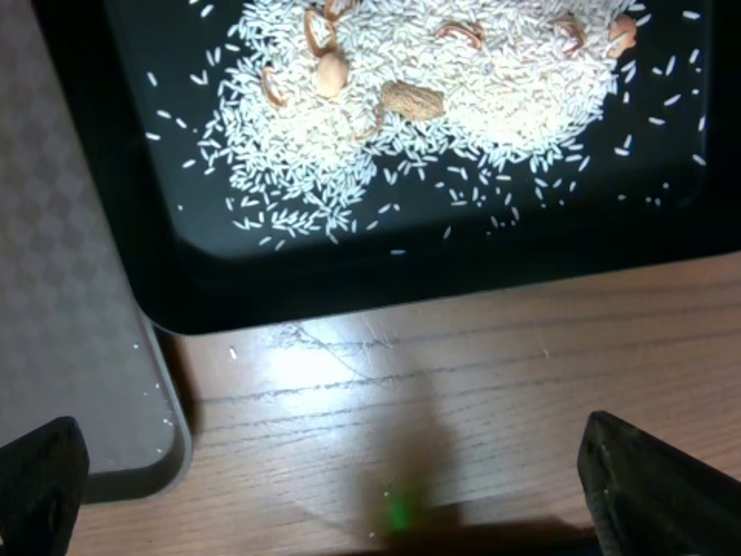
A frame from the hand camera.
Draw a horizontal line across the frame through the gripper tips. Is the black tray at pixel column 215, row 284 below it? No.
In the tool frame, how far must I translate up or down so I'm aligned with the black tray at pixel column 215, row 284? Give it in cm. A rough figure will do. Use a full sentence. The up/down move of the end effector in its own frame that lines it up with the black tray at pixel column 215, row 284 is 4cm down.
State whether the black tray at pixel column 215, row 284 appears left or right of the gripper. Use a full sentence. Measured against the claw, the black tray at pixel column 215, row 284 lies left.
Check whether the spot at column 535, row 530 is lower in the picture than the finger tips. Yes.
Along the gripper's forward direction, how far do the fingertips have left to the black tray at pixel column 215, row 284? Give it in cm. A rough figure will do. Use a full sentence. In the gripper's forward direction, the gap from the tips to the black tray at pixel column 215, row 284 measures 16cm.
